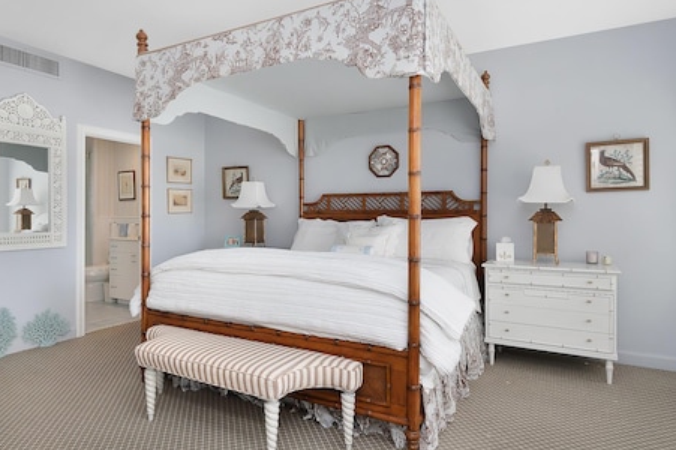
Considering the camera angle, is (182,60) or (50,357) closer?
(182,60)

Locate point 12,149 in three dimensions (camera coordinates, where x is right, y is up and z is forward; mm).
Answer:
(-2946, 687, 3915)

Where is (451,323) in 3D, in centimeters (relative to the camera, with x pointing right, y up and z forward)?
(62, -53, 246)

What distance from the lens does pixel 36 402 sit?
288cm

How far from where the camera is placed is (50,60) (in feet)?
13.6

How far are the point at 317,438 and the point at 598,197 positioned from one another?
307 centimetres

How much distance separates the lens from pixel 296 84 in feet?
13.1

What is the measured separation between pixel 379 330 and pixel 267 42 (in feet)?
5.64

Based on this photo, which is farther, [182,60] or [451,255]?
[451,255]

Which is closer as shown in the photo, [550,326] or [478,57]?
[550,326]

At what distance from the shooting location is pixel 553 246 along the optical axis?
3.92 m

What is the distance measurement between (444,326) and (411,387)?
36cm

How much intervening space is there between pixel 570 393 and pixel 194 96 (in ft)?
11.7

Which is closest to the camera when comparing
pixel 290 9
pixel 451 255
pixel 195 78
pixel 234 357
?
pixel 234 357

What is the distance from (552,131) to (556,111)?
17 centimetres

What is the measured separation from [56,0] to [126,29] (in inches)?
22.5

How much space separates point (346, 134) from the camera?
5.02 meters

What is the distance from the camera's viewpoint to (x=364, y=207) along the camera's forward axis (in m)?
4.94

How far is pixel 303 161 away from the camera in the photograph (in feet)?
17.5

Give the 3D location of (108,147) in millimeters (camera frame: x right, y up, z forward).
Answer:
(-3697, 1246, 7025)

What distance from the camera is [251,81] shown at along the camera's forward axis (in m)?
3.86

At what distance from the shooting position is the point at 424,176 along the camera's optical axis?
463 centimetres

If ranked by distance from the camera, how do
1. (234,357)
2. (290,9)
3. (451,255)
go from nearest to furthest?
(234,357) < (290,9) < (451,255)
